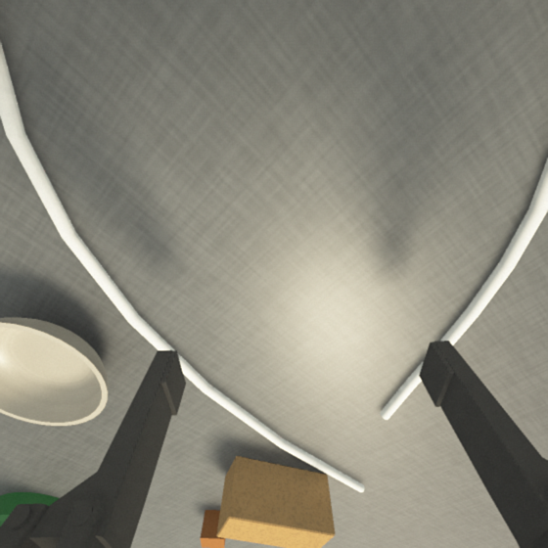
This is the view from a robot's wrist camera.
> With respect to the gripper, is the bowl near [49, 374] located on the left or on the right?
Left
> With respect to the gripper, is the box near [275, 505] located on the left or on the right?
Left
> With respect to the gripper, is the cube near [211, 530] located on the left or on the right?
Left
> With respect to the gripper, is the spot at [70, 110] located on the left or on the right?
Left
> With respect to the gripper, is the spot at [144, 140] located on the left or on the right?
Left
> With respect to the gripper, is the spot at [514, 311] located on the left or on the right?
Right
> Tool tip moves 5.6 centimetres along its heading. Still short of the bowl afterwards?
No
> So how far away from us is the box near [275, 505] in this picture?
21.1 centimetres
